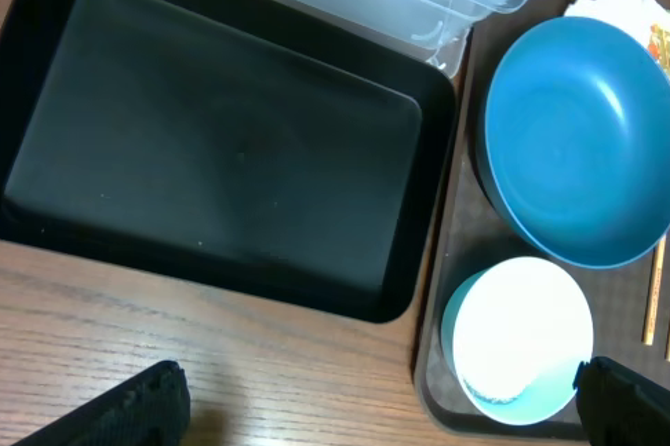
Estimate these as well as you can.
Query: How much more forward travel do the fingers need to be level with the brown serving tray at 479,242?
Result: 25.2 cm
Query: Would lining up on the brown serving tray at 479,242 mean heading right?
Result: yep
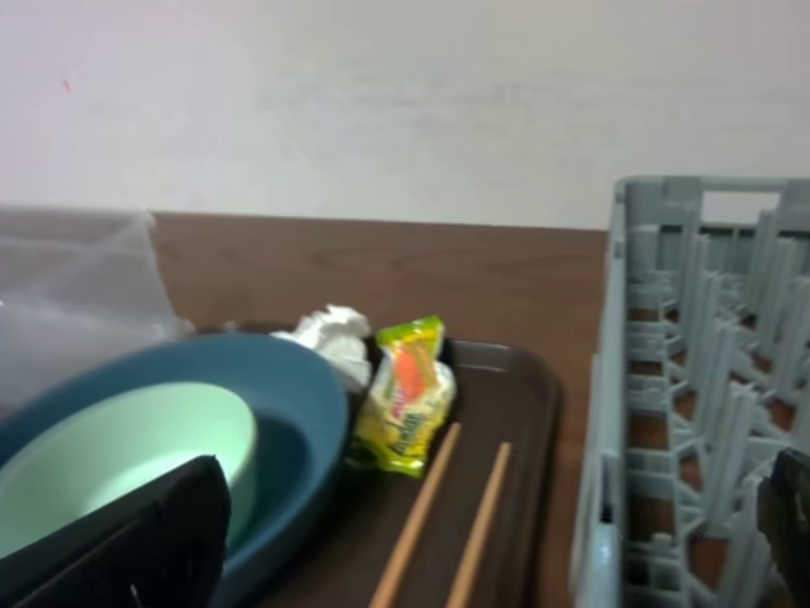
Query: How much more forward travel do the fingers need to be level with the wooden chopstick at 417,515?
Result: 14.1 cm
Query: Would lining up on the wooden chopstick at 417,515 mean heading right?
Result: nope
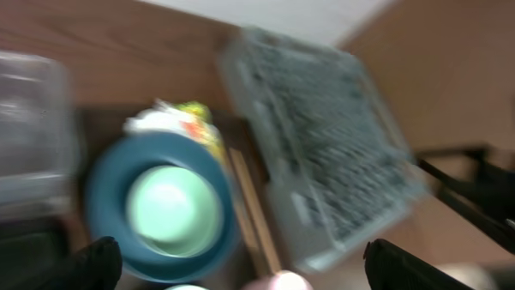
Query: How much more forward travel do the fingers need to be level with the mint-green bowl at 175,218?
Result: 25.1 cm
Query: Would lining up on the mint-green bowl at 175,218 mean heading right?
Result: nope
